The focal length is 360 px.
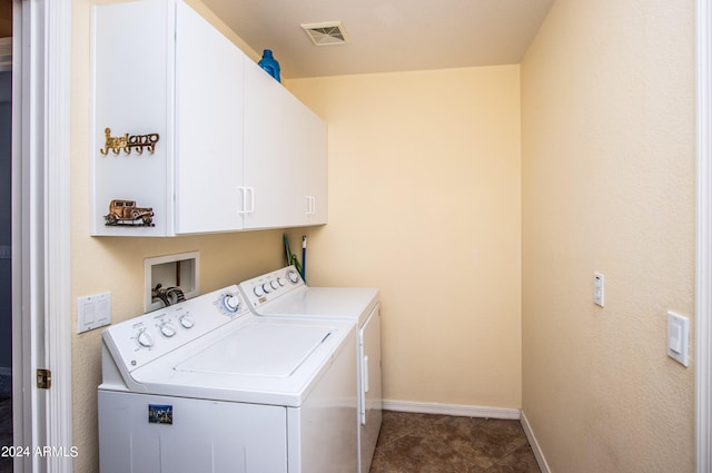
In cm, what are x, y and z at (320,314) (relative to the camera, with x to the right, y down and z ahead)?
(-18, 41, 192)

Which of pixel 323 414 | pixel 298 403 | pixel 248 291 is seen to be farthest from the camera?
pixel 248 291

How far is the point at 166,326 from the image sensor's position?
1396 millimetres

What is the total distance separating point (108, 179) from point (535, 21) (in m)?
2.28

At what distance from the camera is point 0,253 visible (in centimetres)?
189

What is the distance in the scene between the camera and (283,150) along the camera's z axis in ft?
6.64

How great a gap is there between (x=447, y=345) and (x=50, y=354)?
92.0 inches

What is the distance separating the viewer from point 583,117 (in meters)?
1.54

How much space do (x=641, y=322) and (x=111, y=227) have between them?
1.75 meters

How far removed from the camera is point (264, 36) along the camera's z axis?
222 centimetres

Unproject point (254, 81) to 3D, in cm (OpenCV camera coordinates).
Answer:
(-48, -72, 170)

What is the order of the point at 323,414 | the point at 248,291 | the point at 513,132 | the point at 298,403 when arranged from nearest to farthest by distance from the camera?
the point at 298,403, the point at 323,414, the point at 248,291, the point at 513,132

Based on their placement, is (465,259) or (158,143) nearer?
(158,143)

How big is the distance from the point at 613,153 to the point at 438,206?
4.87ft

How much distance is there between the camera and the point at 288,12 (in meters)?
1.96

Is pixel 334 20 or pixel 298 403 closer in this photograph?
pixel 298 403

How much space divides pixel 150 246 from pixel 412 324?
191 centimetres

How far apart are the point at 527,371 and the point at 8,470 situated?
2.69 m

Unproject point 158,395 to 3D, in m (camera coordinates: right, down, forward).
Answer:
(-0.62, 0.50, 1.14)

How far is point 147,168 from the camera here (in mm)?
1228

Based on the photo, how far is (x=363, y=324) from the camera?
203 centimetres

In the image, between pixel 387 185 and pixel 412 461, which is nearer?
pixel 412 461

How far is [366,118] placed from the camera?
9.27ft
